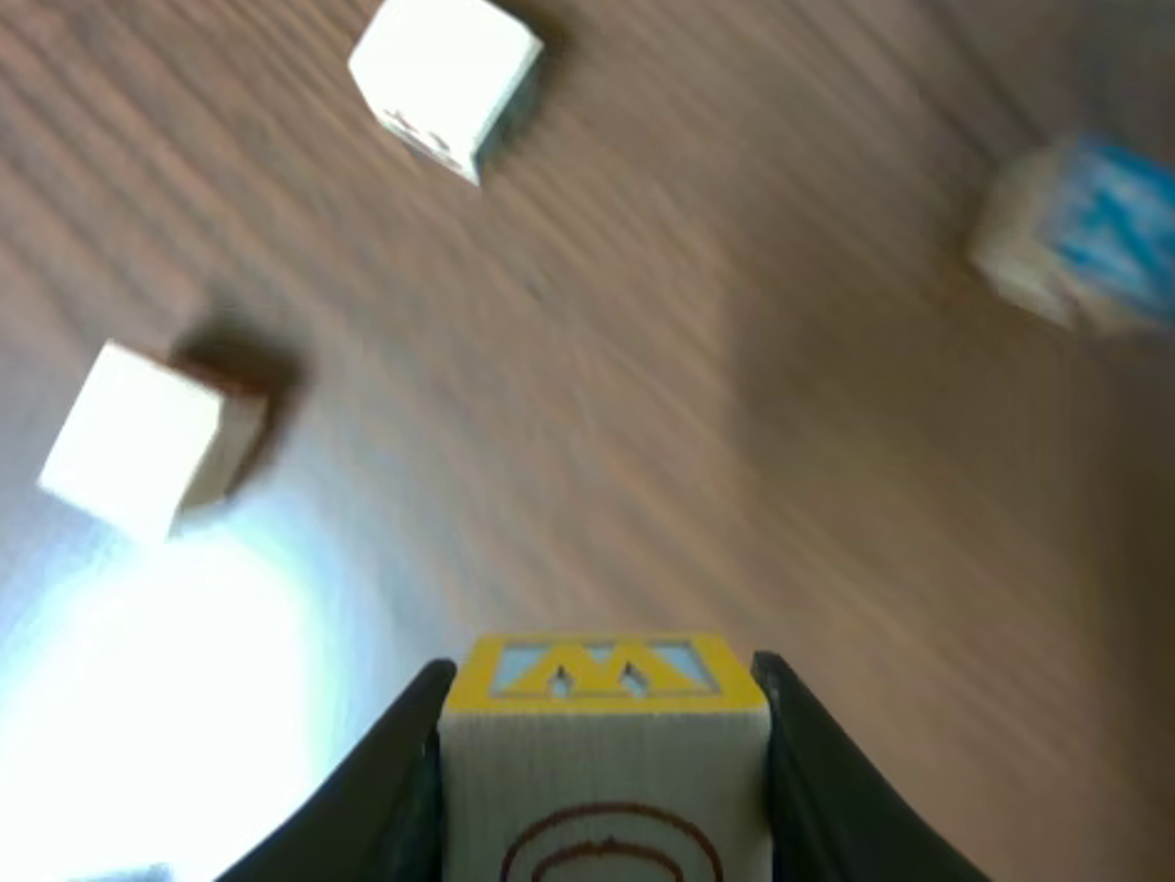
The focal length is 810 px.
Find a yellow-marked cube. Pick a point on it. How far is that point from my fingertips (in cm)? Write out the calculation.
Where the fingertips would meet: at (592, 727), depth ≈ 9.5 cm
Yellow-marked cube: at (604, 729), depth ≈ 7.4 cm
Forward = object depth - fingertip depth = 7.4 - 9.5 = -2.1 cm
Right of the fingertips ≈ 0.1 cm
Down from the fingertips ≈ -0.7 cm
Straight-line distance = √(forward² + right² + down²) = √((-2.1)² + 0.1² + (-0.7)²) = 2.2 cm
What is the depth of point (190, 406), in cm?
17.4
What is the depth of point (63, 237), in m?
0.199
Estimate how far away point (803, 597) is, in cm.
21.8
